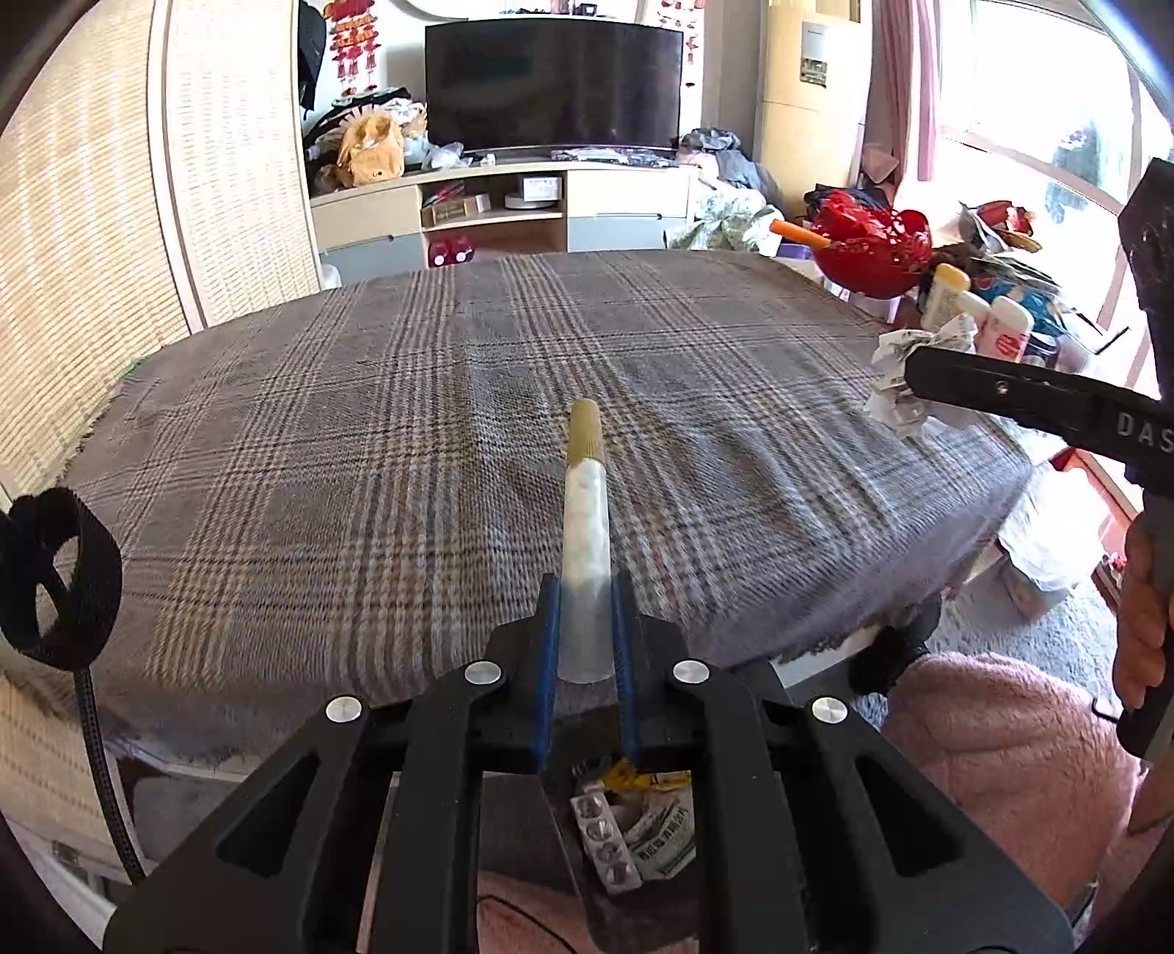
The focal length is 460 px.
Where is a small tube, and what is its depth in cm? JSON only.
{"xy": [585, 588], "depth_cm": 11.9}
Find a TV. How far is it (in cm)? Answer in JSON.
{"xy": [536, 100], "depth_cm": 135.2}
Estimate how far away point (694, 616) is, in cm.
18.6
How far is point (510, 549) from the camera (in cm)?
20.7
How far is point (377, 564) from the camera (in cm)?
19.6
